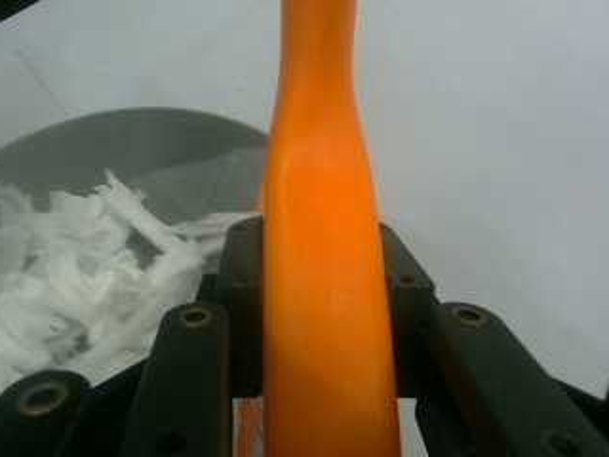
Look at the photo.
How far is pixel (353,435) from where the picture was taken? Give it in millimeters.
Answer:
68
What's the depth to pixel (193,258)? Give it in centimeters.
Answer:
17
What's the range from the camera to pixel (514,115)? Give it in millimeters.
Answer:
190
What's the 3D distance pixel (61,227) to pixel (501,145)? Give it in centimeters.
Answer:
19
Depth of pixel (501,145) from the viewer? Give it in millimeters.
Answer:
183
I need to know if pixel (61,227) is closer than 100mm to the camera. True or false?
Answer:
false
